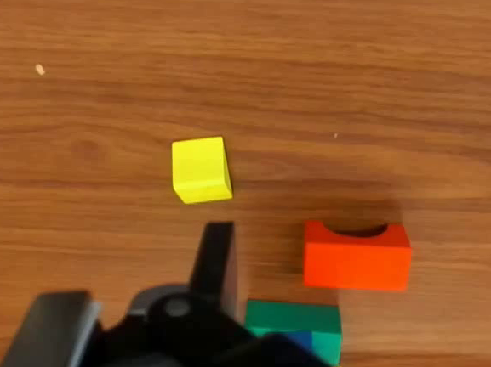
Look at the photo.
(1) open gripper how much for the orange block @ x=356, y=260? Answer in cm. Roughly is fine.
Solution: It's about 3 cm across.
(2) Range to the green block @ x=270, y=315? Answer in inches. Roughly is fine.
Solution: Around 15 in.
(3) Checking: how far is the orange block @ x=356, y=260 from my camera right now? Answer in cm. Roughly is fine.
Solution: Somewhere near 34 cm.
